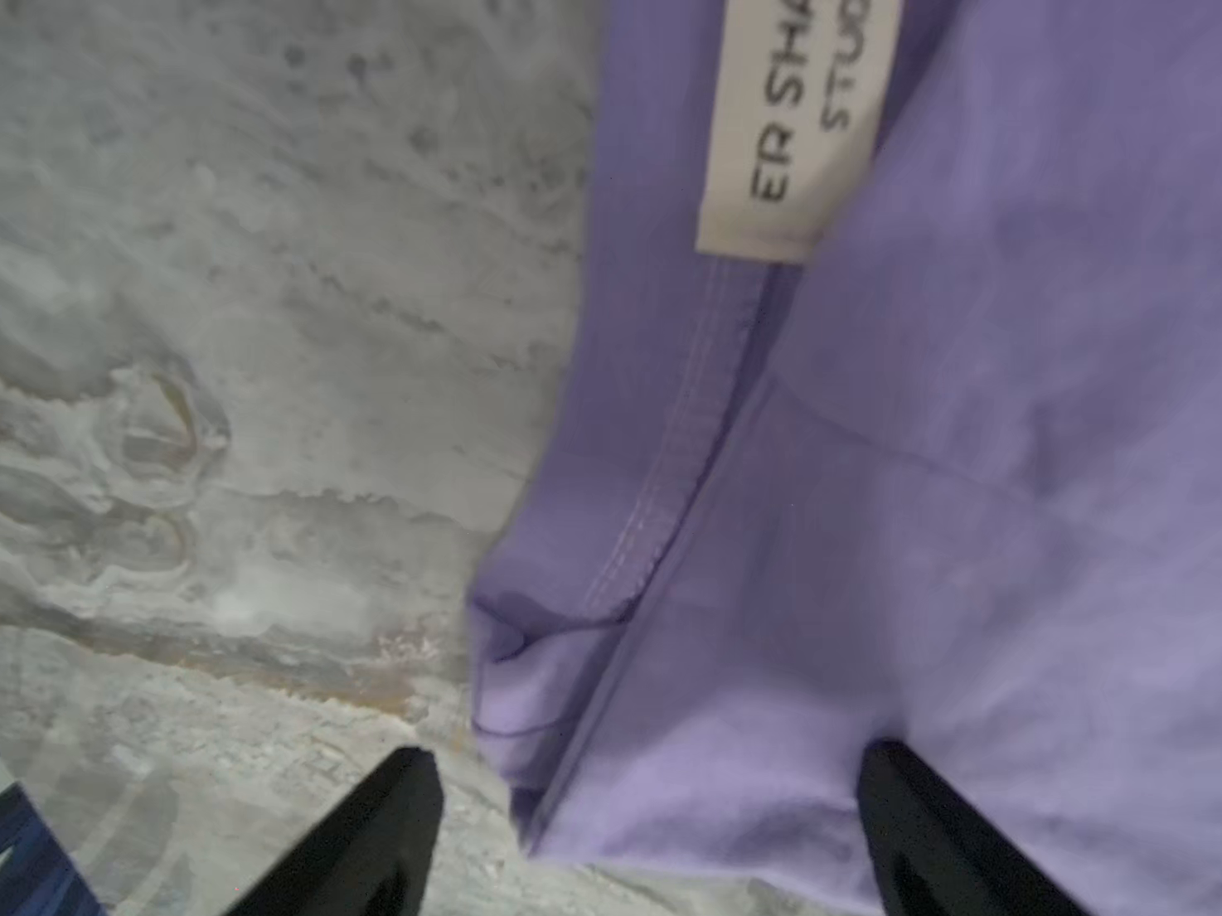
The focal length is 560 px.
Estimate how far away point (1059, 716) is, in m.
0.084
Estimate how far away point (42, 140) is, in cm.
7.8
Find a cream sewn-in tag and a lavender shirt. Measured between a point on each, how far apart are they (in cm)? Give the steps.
Cream sewn-in tag: at (804, 60), depth: about 5.8 cm
Lavender shirt: at (1014, 488), depth: about 7.3 cm
Offset in the image plane: about 5.3 cm
Depth offset = 7.3 - 5.8 = 1.5 cm
Straight-line distance = sqrt(offset in the image plane^2 + depth offset^2) = sqrt(5.3^2 + 1.5^2) = 5.5 cm
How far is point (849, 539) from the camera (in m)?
0.080
